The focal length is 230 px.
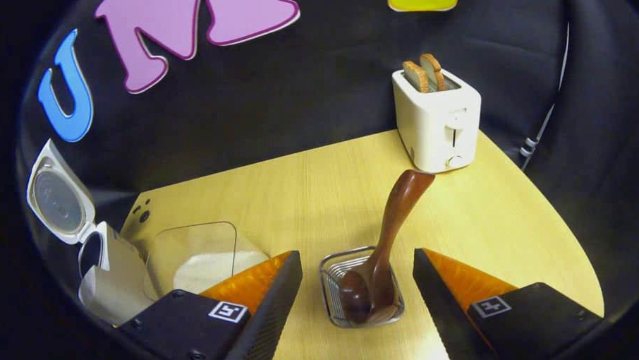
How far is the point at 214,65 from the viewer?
31.6cm

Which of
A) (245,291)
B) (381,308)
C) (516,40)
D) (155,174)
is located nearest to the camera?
(245,291)

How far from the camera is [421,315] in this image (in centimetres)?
22.6

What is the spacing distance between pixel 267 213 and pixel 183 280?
0.236 meters

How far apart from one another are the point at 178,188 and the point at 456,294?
72.9cm

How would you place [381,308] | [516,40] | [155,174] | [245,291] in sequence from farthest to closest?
[155,174], [516,40], [381,308], [245,291]

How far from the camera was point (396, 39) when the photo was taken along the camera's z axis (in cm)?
34.0

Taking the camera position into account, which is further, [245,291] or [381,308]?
[381,308]

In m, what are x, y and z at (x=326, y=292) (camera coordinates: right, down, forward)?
(0.004, 0.141, 0.223)

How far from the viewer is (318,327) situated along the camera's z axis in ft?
0.842

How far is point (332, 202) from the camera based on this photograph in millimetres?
426

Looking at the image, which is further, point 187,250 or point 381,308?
point 187,250

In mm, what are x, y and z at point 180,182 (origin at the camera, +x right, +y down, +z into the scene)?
(-431, 19, 611)

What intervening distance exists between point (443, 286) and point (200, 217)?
533mm

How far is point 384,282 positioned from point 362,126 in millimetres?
427

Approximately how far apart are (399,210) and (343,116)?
1.199 ft

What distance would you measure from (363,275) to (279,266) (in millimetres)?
110

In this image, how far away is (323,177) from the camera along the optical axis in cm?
48.4

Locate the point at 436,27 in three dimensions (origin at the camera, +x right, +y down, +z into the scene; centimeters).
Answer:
(22.9, -35.0, 31.8)

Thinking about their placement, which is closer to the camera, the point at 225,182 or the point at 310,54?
the point at 310,54

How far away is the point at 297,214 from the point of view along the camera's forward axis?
42.6cm

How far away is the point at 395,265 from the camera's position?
29.7 cm

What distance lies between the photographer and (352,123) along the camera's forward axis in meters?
0.516
